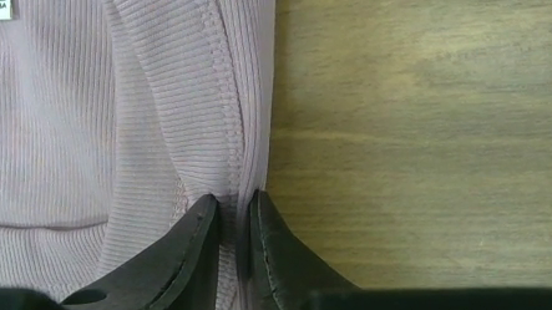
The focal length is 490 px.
1. Estimate the left/right move needed to align the gripper with the cloth @ (29, 148).
Left by 67 millimetres.
2. What is the remaining forward travel for the fingers to reach the cloth @ (29, 148)?
20 millimetres.
